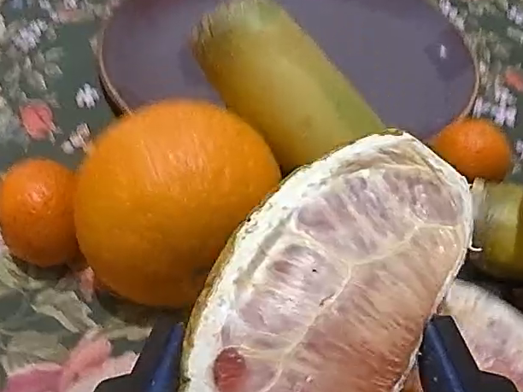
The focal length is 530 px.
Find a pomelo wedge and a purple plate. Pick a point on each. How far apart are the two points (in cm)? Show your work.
Pomelo wedge: pixel (313, 310), depth ~ 10.8 cm
Purple plate: pixel (393, 44), depth ~ 28.6 cm
Difference across the image ~ 11.9 cm
Depth difference = 28.6 - 10.8 = 17.8 cm
Distance = sqrt(difference across the image**2 + depth difference**2) = sqrt(11.9**2 + 17.8**2) = 21.4 cm
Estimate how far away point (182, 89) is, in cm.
23.2
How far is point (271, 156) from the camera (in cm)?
16.2
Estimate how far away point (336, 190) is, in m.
0.121
